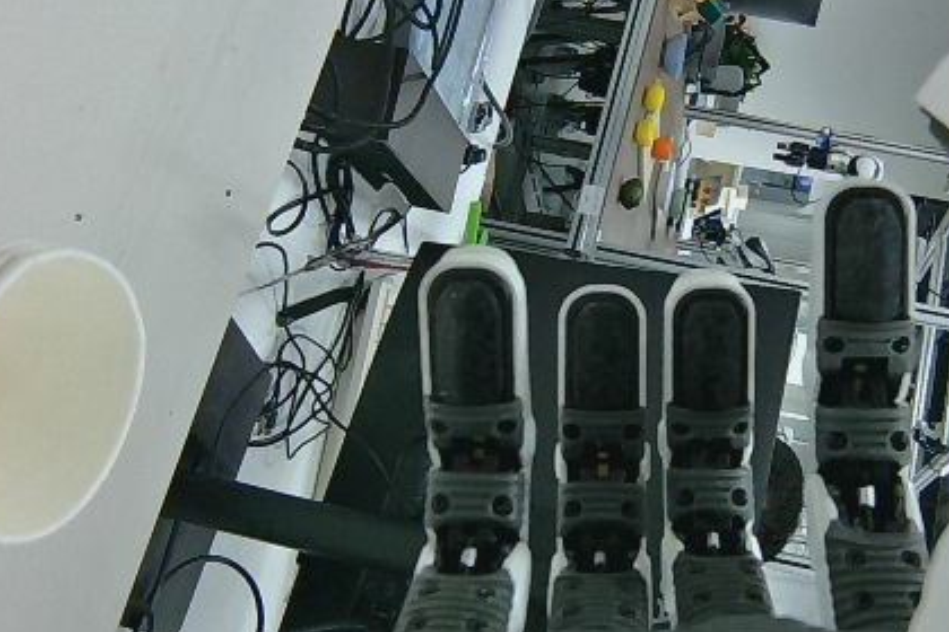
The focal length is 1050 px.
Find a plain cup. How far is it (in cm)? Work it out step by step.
Location: (21, 332)
Endpoints: (21, 242), (21, 540)
Size in the image = 540 − 242 = 298 px
Physical size ≈ 8.0 cm
Depth = focal length × physical size ÷ size in the image = 1050 × 8.0 ÷ 298 = 28.2 cm
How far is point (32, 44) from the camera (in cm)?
41.7
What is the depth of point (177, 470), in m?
0.706
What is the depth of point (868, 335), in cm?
18.6
